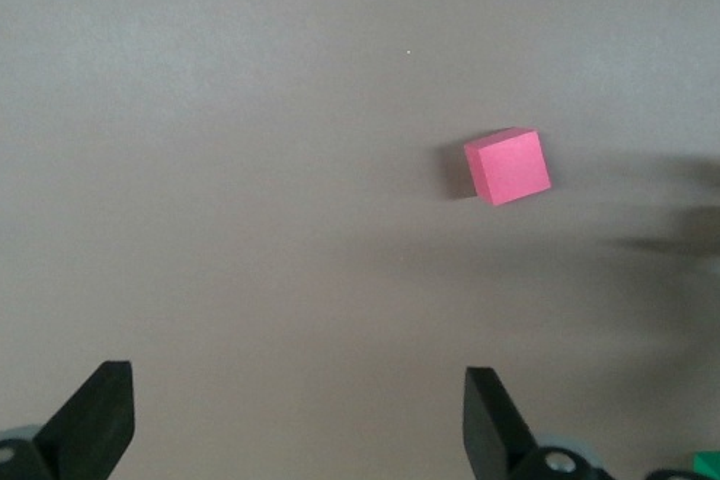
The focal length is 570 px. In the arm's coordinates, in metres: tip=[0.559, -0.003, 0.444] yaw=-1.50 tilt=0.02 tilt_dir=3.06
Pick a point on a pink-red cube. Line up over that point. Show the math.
Pink-red cube: at (506, 160)
Going straight down, the gripper lands at: (327, 198)
Offset right in the picture ~ 0.175 m
Offset up in the picture ~ 0.042 m
Picture right, in the arm's axes = (cos(yaw), sin(yaw)) = (cos(-1.50), sin(-1.50)) = (0.071, -0.997)
Picture up, in the arm's axes = (-sin(yaw), cos(yaw)) = (0.997, 0.071)
Move = offset right * picture right + offset up * picture up = 0.175 * (0.071, -0.997) + 0.042 * (0.997, 0.071) = (0.054, -0.171) m
Target = tip + move = (0.559, -0.003) + (0.054, -0.171) = (0.613, -0.174) m
Length of the move = sqrt(0.054**2 + (-0.171)**2) = 0.179 m
Lined up before the move (within 0.02 m)? 0.179 >= 0.02, so no
